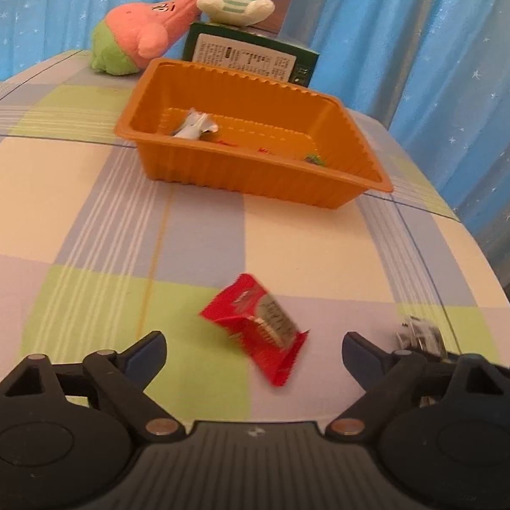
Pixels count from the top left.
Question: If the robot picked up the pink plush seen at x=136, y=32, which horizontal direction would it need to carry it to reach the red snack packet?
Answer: right

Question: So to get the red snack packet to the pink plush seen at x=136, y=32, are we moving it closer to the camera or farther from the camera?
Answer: farther

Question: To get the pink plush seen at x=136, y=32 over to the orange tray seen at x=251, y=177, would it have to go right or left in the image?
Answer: right

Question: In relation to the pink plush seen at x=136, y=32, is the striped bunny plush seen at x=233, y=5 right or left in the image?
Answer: right

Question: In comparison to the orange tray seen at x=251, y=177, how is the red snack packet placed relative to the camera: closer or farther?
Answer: closer

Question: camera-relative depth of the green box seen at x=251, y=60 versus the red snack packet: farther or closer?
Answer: farther

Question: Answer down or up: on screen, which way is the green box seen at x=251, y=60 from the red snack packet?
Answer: up

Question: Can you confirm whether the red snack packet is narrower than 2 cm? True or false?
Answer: false

